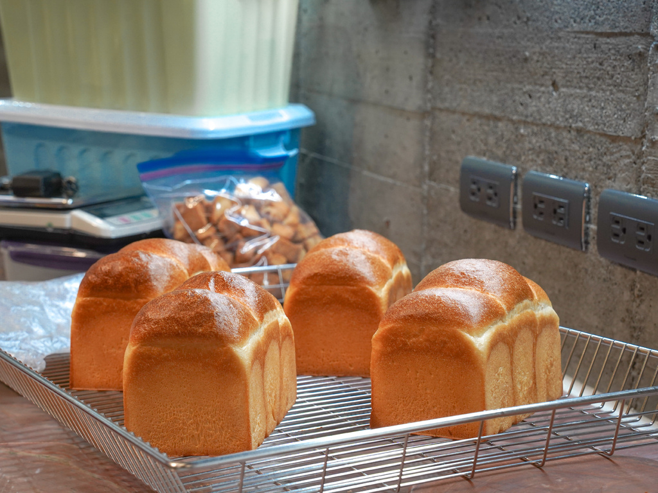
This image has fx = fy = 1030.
Along the camera's viewing axis, the loaf of bread at <465, 348> is 88.8 centimeters out.
The real-world width of the outlet cover plate at <556, 209> is close to 10.6 centimeters.
